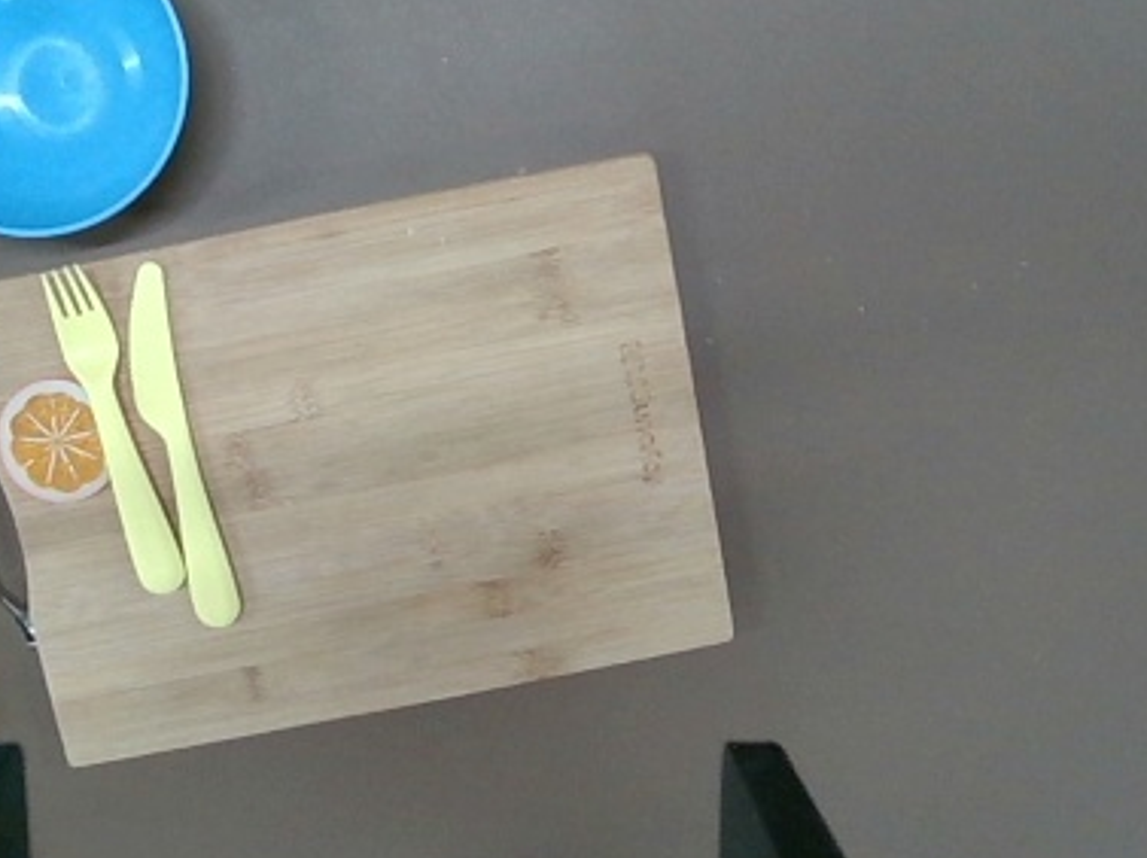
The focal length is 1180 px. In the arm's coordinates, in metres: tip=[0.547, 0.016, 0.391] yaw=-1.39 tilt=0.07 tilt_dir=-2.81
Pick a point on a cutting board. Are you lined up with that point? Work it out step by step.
Cutting board: at (436, 384)
Where the gripper would land: (419, 324)
Gap right in the picture ~ 0.008 m
Gap up in the picture ~ -0.029 m
Picture right, in the arm's axes = (cos(yaw), sin(yaw)) = (cos(-1.39), sin(-1.39)) = (0.180, -0.984)
Picture up, in the arm's axes = (-sin(yaw), cos(yaw)) = (0.984, 0.180)
Move = gap right * picture right + gap up * picture up = 0.008 * (0.180, -0.984) + (-0.029) * (0.984, 0.180) = (-0.027, -0.013) m
Goal = tip + move = (0.547, 0.016) + (-0.027, -0.013) = (0.520, 0.003) m
Distance to move = sqrt((-0.027)**2 + (-0.013)**2) = 0.030 m
Lined up (within 0.02 m)? 0.030 >= 0.02, so no
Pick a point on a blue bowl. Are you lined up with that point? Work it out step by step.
Blue bowl: at (25, 68)
Where the gripper would land: (419, 324)
Gap right in the picture ~ -0.174 m
Gap up in the picture ~ 0.118 m
Picture right, in the arm's axes = (cos(yaw), sin(yaw)) = (cos(-1.39), sin(-1.39)) = (0.180, -0.984)
Picture up, in the arm's axes = (-sin(yaw), cos(yaw)) = (0.984, 0.180)
Move = gap right * picture right + gap up * picture up = -0.174 * (0.180, -0.984) + 0.118 * (0.984, 0.180) = (0.085, 0.192) m
Goal = tip + move = (0.547, 0.016) + (0.085, 0.192) = (0.632, 0.208) m
Distance to move = sqrt(0.085**2 + 0.192**2) = 0.210 m
Lined up (within 0.02 m)? 0.210 >= 0.02, so no
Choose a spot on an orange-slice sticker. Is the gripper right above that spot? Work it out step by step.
Orange-slice sticker: at (47, 433)
Where the gripper would land: (419, 324)
Gap right in the picture ~ -0.172 m
Gap up in the picture ~ -0.048 m
Picture right, in the arm's axes = (cos(yaw), sin(yaw)) = (cos(-1.39), sin(-1.39)) = (0.180, -0.984)
Picture up, in the arm's axes = (-sin(yaw), cos(yaw)) = (0.984, 0.180)
Move = gap right * picture right + gap up * picture up = -0.172 * (0.180, -0.984) + (-0.048) * (0.984, 0.180) = (-0.078, 0.161) m
Goal = tip + move = (0.547, 0.016) + (-0.078, 0.161) = (0.469, 0.177) m
Distance to move = sqrt((-0.078)**2 + 0.161**2) = 0.179 m
Lined up (within 0.02 m)? 0.179 >= 0.02, so no
